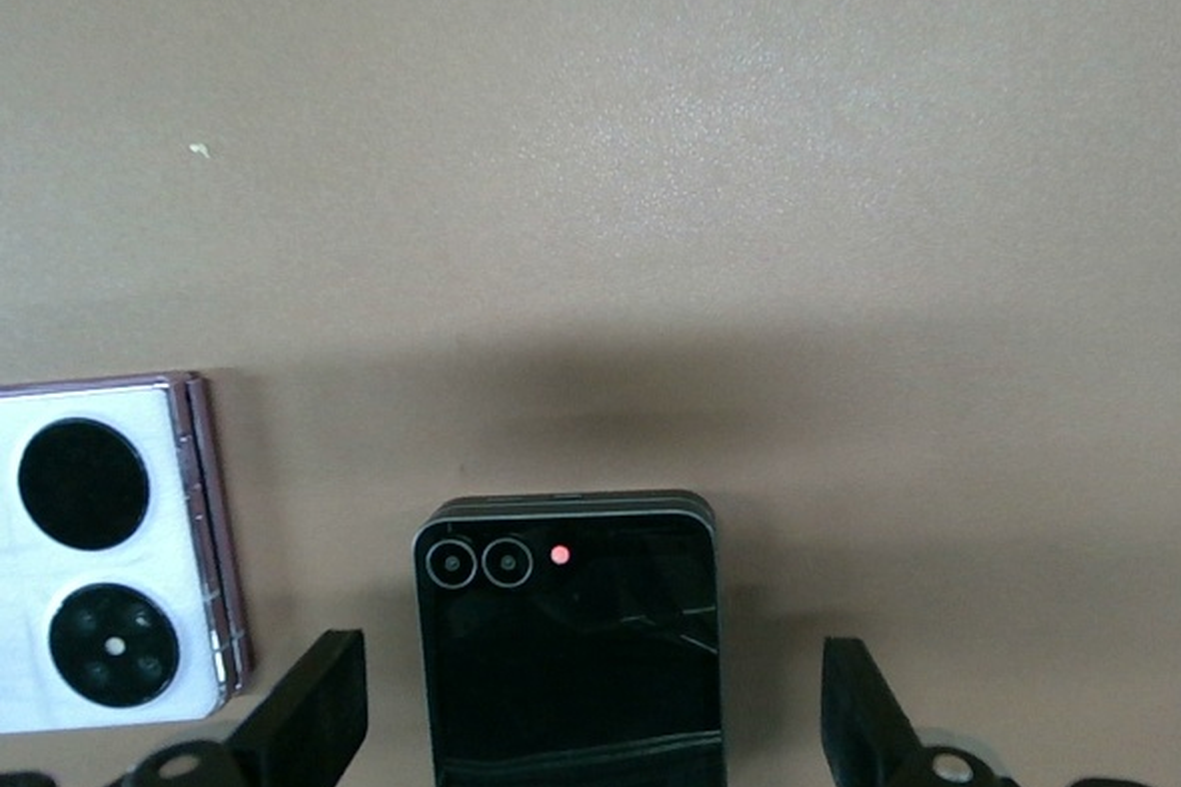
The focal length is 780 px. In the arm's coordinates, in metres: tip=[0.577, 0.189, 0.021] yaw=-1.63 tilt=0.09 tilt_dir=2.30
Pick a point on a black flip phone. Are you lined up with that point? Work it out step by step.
Black flip phone: at (572, 662)
Going straight down, the gripper lands at: (604, 620)
Error right in the image ≈ -0.008 m
Error up in the image ≈ -0.011 m
Image right, in the arm's axes = (cos(yaw), sin(yaw)) = (cos(-1.63), sin(-1.63)) = (-0.059, -0.998)
Image up, in the arm's axes = (-sin(yaw), cos(yaw)) = (0.998, -0.059)
Move = error right · image right + error up · image up = -0.008 · (-0.059, -0.998) + (-0.011) · (0.998, -0.059) = (-0.011, 0.009) m
New position = tip + move = (0.577, 0.189) + (-0.011, 0.009) = (0.566, 0.198) m
Distance to move = √((-0.011)² + 0.009²) = 0.014 m
Lined up (within 0.02 m)? 0.014 < 0.02, so yes
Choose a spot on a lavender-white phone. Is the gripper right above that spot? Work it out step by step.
Lavender-white phone: at (110, 552)
Going straight down, the gripper lands at: (604, 620)
Error right in the image ≈ -0.118 m
Error up in the image ≈ 0.016 m
Image right, in the arm's axes = (cos(yaw), sin(yaw)) = (cos(-1.63), sin(-1.63)) = (-0.059, -0.998)
Image up, in the arm's axes = (-sin(yaw), cos(yaw)) = (0.998, -0.059)
Move = error right · image right + error up · image up = -0.118 · (-0.059, -0.998) + 0.016 · (0.998, -0.059) = (0.023, 0.117) m
New position = tip + move = (0.577, 0.189) + (0.023, 0.117) = (0.600, 0.306) m
Distance to move = √(0.023² + 0.117²) = 0.119 m
Lined up (within 0.02 m)? 0.119 ≥ 0.02, so no
